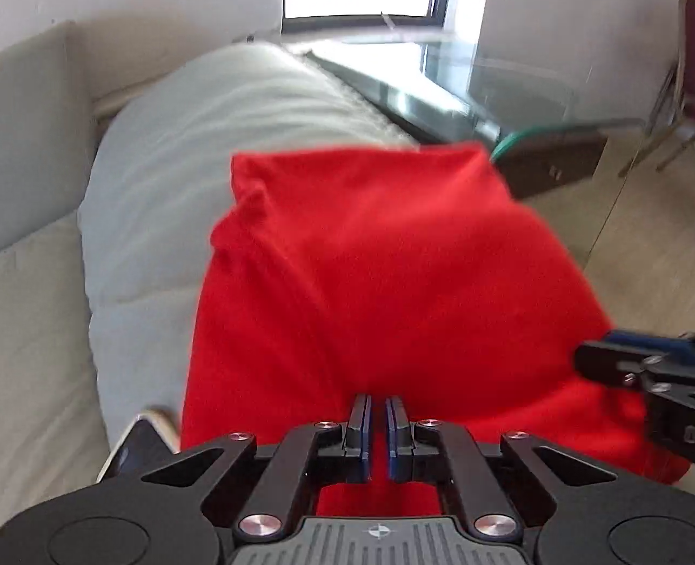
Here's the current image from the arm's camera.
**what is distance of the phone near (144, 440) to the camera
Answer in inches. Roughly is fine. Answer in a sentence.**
Relative to the camera, the phone near (144, 440) sits at a depth of 8 in.

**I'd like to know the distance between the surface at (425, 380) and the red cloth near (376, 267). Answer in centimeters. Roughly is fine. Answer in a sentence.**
The surface at (425, 380) and the red cloth near (376, 267) sit about 5 cm from each other.

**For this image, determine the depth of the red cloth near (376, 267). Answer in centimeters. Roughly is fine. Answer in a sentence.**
The distance from the camera to the red cloth near (376, 267) is 18 cm.

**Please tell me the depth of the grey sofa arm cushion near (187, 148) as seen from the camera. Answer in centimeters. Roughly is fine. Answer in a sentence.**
The grey sofa arm cushion near (187, 148) appears at a camera distance of 35 cm.

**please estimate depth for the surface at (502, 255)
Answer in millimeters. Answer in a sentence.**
The z-distance from the camera to the surface at (502, 255) is 188 mm.

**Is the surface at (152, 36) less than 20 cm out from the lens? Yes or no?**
no

